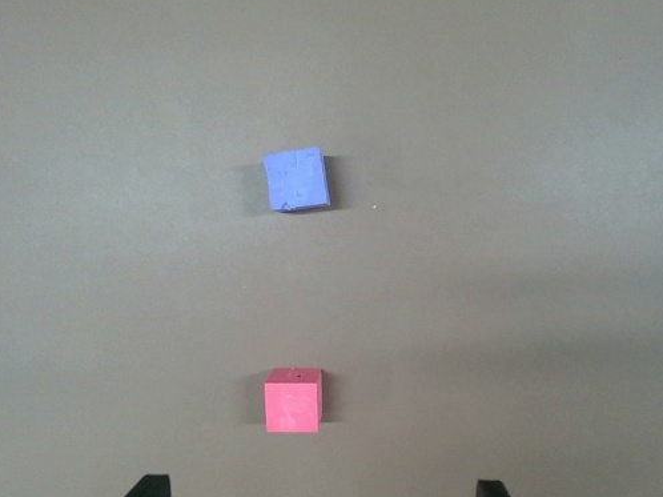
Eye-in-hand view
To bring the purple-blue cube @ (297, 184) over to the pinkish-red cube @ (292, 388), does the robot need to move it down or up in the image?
Down.
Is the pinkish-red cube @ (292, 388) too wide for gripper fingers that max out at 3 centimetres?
Yes.
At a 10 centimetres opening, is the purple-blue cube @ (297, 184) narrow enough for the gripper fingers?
Yes.
